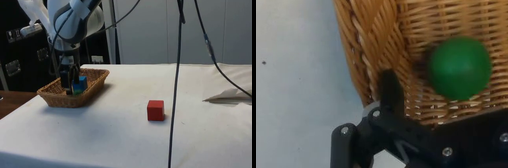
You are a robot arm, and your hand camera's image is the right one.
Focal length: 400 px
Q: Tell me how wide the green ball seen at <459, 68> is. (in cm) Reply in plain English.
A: To fit around the green ball seen at <459, 68>, the fingers should spread 4.4 cm.
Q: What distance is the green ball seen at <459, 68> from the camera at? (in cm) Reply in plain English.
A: The z-distance from the camera to the green ball seen at <459, 68> is 26.2 cm.
